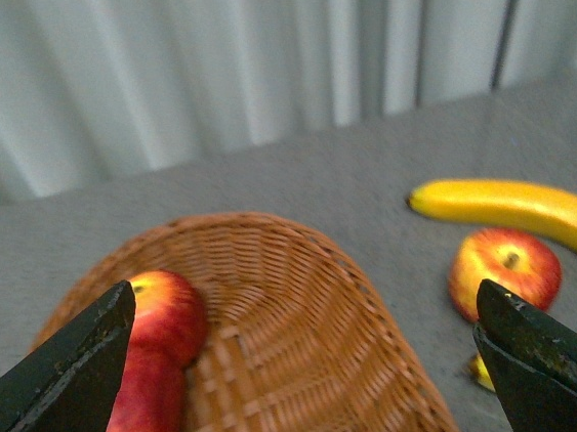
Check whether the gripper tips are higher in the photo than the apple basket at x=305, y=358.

Yes

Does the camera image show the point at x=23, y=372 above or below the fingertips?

Below

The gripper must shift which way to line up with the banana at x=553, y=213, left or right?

Right

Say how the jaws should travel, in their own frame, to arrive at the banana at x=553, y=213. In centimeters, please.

Right 24.3 cm, down 11.4 cm and forward 21.9 cm

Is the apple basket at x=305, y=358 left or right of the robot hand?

Right

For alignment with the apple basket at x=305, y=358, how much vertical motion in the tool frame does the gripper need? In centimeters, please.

Down 17.9 cm

